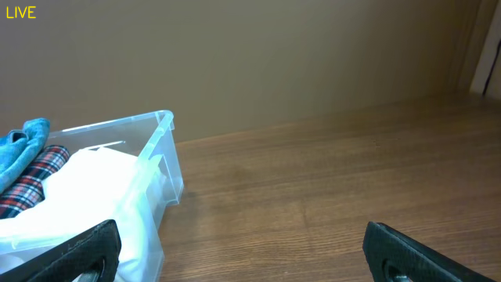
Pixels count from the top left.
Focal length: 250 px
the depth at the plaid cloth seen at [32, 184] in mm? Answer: 330mm
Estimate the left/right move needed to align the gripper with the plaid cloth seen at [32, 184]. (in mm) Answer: Left: 284mm
